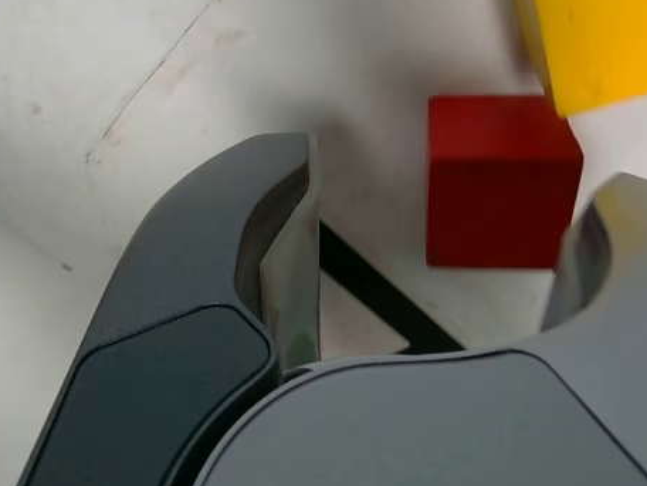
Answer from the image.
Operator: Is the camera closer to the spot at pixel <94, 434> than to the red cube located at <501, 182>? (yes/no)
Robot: Yes.
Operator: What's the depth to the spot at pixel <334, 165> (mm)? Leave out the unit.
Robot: 198
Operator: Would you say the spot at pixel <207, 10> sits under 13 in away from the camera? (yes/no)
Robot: Yes.
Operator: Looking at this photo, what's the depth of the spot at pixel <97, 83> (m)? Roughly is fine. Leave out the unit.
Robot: 0.19
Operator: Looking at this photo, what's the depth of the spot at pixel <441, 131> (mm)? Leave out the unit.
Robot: 157
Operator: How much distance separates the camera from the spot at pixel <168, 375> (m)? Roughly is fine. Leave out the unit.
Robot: 0.07
